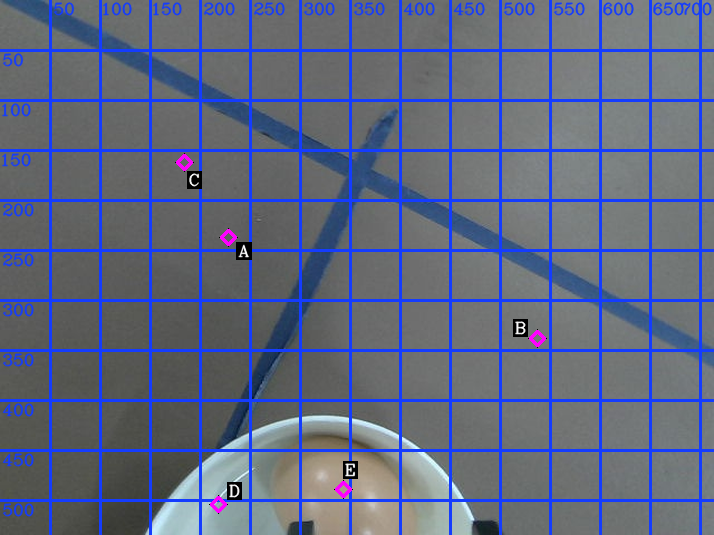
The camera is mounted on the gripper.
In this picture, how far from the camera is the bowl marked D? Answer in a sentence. It's 7.6 inches away.
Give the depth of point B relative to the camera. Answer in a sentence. I'd say 10.2 inches.
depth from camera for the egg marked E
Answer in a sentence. The egg marked E sits about 6.8 inches away.
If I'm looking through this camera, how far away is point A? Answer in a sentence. I'd estimate 9.2 inches.
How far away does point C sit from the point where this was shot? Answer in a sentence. Its depth is about 9.3 inches.
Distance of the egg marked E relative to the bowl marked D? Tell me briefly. About 2.1 inches.
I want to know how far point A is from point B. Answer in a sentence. The distance is about 6.2 inches.
